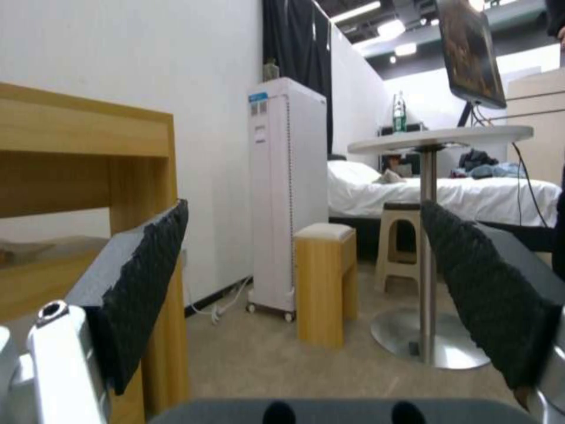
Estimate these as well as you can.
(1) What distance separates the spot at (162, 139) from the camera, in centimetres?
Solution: 84.2 centimetres
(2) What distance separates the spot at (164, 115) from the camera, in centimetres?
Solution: 84.8 centimetres
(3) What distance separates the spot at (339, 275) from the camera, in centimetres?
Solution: 130.3 centimetres
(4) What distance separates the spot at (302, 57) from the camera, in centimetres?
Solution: 287.9 centimetres
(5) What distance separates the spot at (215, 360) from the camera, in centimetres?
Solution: 129.1 centimetres
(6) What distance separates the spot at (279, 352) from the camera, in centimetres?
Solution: 132.8 centimetres
